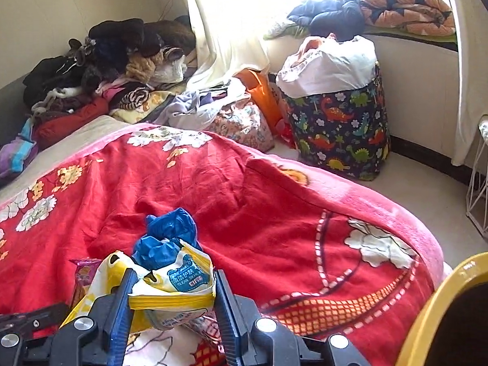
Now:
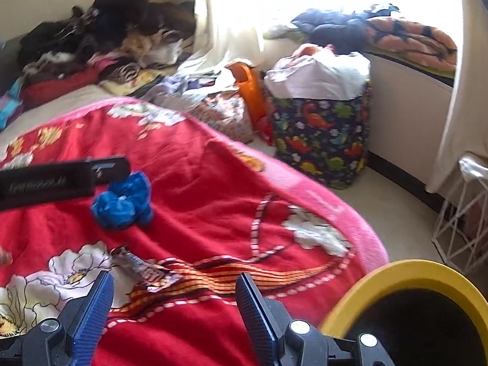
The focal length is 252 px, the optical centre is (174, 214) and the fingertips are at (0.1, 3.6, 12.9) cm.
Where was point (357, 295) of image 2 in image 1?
[435, 308]
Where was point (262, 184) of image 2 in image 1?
[315, 201]
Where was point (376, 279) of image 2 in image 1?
[449, 285]
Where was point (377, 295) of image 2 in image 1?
[452, 302]
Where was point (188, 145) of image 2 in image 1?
[225, 167]
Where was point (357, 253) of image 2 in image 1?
[421, 259]
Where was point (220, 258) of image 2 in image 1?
[290, 297]
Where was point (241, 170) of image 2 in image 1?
[290, 188]
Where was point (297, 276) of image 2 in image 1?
[371, 301]
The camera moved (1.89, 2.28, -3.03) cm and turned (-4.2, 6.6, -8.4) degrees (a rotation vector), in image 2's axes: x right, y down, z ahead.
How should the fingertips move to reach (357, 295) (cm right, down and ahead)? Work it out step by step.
Same point in image 1: (435, 308)
Lens distortion: too large to triangulate
Depth: about 14.4 cm
Right of the camera: about 13.6 cm
Down from the camera: about 6.1 cm
Offset = (right, down, depth) - fingertips = (13.6, 6.1, 14.4) - (0.1, 3.6, 12.9) = (13.5, 2.5, 1.5) cm
Would the fingertips close on that exact spot? no
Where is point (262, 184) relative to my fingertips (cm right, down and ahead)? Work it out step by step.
Same point in image 1: (315, 201)
Lens distortion: too large to triangulate
Depth: about 27.3 cm
Right of the camera: about 10.0 cm
Down from the camera: about -3.4 cm
Offset = (right, down, depth) - fingertips = (10.0, -3.4, 27.3) - (0.1, 3.6, 12.9) = (9.9, -7.0, 14.4) cm
Would the fingertips close on that exact spot? no
